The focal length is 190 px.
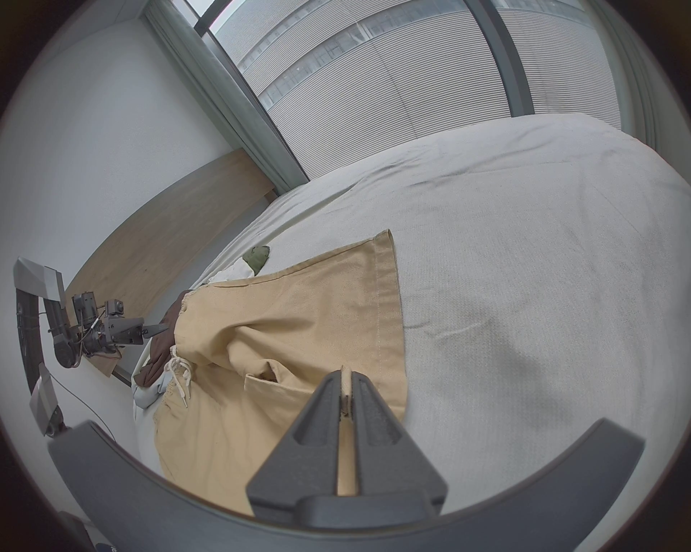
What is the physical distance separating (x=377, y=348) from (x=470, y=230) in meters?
0.172

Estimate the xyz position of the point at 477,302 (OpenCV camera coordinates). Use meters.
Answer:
(0.110, 0.021, 0.133)

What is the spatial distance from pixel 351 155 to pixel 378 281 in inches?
44.32

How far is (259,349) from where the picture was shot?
0.152 meters

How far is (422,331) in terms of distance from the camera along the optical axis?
14.3 cm

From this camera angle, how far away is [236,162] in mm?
1029

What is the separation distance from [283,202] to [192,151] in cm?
74.6

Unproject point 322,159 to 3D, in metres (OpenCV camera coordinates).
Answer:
(-0.146, -0.777, 1.109)

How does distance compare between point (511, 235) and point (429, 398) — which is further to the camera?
point (511, 235)

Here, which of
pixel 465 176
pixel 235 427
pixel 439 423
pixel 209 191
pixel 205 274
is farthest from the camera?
pixel 209 191

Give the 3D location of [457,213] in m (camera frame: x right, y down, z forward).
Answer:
(0.154, -0.086, 0.221)

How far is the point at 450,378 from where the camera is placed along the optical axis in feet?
0.353

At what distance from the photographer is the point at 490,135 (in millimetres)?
393

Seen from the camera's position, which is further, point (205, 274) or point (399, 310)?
point (205, 274)

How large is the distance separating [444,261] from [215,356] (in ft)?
0.875

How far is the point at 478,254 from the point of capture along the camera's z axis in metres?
0.163

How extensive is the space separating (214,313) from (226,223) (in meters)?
0.902

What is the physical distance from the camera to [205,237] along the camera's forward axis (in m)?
0.859

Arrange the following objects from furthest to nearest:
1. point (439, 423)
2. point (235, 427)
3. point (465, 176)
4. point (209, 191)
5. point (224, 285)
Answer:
point (209, 191) → point (224, 285) → point (465, 176) → point (235, 427) → point (439, 423)

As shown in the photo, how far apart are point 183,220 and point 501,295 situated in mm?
1206

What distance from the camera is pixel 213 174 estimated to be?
0.901m

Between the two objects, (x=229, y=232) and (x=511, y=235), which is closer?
(x=511, y=235)

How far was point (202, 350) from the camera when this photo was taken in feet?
0.569
